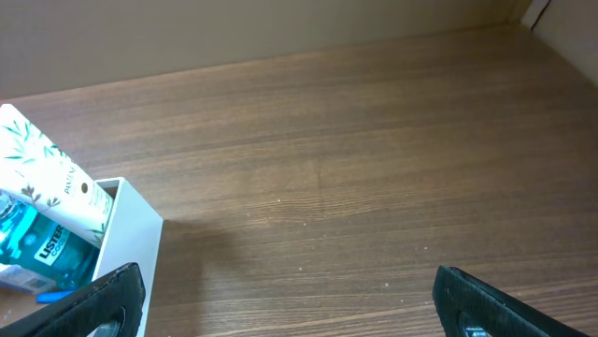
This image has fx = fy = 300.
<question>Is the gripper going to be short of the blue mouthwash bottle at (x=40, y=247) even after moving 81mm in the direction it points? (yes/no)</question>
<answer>Yes.</answer>
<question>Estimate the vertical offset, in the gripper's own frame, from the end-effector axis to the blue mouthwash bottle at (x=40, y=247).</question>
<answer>5in down.</answer>
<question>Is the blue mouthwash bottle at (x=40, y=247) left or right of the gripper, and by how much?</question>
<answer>10in to the left.</answer>
